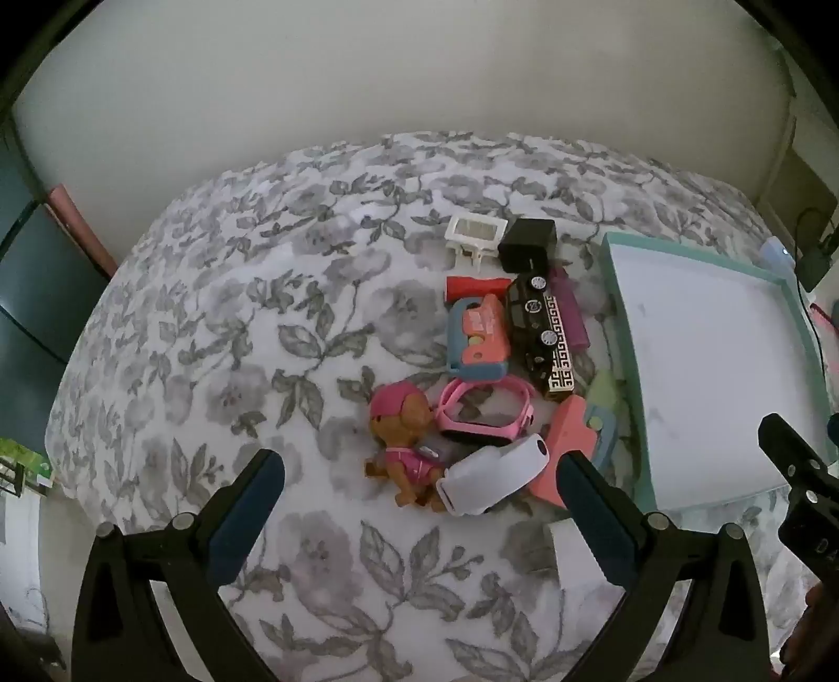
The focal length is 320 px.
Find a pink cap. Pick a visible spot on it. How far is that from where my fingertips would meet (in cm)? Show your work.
Where the fingertips would meet: pixel (417, 444), depth ≈ 13.1 cm
Pink cap: pixel (388, 398), depth ≈ 19.2 cm
Ahead = object depth - fingertip depth = 19.2 - 13.1 = 6.1 cm
Right of the fingertips ≈ -1.7 cm
Down from the fingertips ≈ -1.2 cm
Straight-line distance = sqrt(ahead^2 + right^2 + down^2) = sqrt(6.1^2 + (-1.7)^2 + (-1.2)^2) = 6.4 cm
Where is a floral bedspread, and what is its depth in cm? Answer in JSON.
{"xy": [283, 289], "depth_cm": 30.1}
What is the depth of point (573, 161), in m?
0.350
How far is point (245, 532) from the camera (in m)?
0.070
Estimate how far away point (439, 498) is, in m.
0.177
